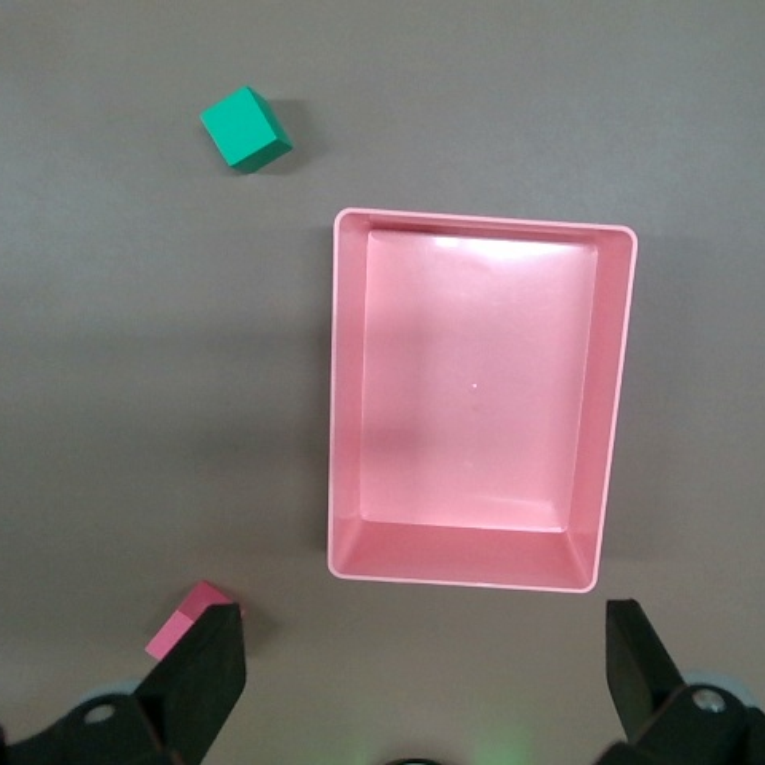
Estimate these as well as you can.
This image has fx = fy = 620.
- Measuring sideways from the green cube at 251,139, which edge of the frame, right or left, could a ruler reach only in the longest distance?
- right
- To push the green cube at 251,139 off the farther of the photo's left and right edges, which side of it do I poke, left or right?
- left
